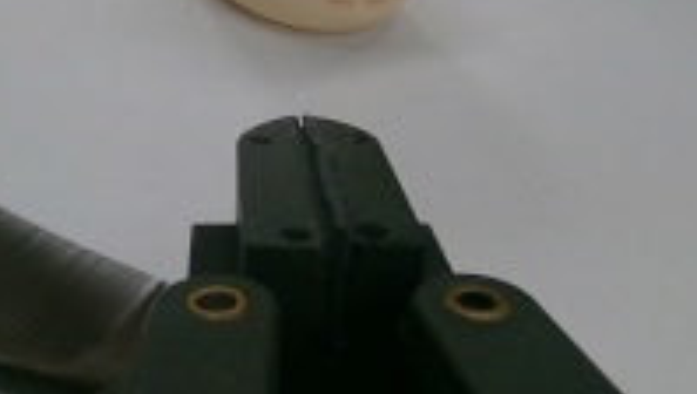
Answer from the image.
What distance separates pixel column 110, row 107 from the camera? Use cm. Roughly is fine.
=> 26 cm
Tell me the distance between pixel column 72, row 36 and pixel column 656, row 15. Use cm. Roughly is fine.
=> 34 cm
In this picture, how far from the camera is pixel column 110, row 103? Use cm. Roughly is fine.
=> 27 cm
